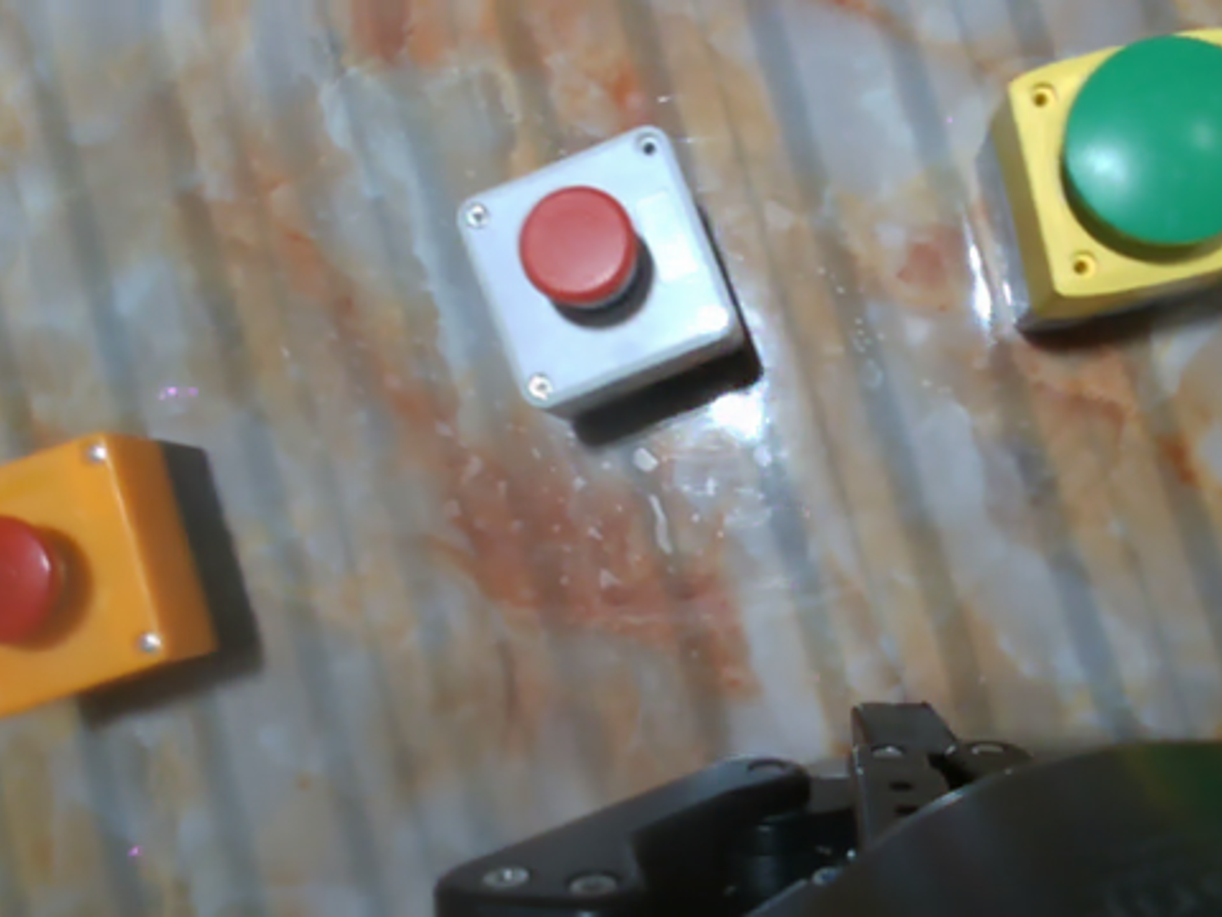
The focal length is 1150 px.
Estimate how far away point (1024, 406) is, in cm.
41.3
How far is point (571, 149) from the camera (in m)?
0.433
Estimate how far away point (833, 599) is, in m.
0.415
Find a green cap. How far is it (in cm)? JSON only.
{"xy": [1172, 123], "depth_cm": 32.8}
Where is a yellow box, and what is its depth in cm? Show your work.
Pixel: (85, 492)
Opposite edges: (26, 460), (93, 687)
Size in the image = sqrt((93 - 26)^2 + (687 - 460)^2) = 237 px
Actual size ≈ 7.7 cm
Depth = focal length * actual size / size in the image = 1150 * 7.7 / 237 = 37.4 cm
